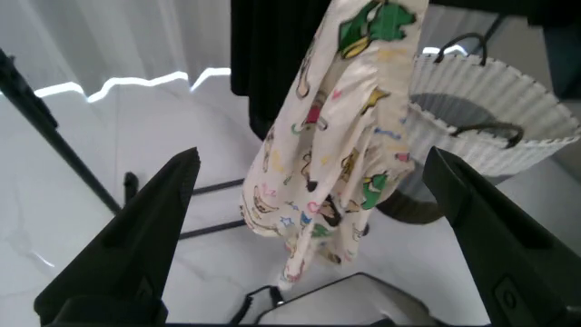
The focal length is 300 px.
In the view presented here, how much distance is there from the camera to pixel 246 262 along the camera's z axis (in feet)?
2.912

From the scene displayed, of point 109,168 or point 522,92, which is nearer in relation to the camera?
point 522,92

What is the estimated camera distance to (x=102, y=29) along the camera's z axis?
107.4 centimetres

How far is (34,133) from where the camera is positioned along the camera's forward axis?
1.066 meters

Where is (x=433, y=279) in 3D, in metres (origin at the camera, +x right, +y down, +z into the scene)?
(0.457, 0.361, 0.932)

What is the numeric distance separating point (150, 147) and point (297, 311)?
0.813 m

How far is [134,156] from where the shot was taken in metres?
1.062

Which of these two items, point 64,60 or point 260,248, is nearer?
point 260,248

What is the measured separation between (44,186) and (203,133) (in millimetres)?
538

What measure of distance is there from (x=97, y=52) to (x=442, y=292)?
1.475m

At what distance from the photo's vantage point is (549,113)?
2.616ft

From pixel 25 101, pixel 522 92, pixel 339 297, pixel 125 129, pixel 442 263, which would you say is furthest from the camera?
pixel 125 129

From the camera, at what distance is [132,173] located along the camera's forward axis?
996 millimetres

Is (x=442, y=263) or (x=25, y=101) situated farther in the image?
(x=442, y=263)

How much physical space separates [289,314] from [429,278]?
56.9cm

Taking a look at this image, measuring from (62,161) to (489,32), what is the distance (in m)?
1.954

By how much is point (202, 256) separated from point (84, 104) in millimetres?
808

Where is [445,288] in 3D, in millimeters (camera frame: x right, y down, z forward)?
(488, 385, 919)

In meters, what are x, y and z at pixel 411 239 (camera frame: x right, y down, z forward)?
(0.415, 0.251, 0.999)

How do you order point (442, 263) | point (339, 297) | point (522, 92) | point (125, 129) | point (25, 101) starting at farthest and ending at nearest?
point (125, 129) > point (442, 263) > point (522, 92) > point (339, 297) > point (25, 101)

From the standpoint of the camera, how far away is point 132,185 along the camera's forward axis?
0.963 m

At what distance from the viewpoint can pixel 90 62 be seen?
113.1 cm

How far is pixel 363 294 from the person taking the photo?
618 millimetres
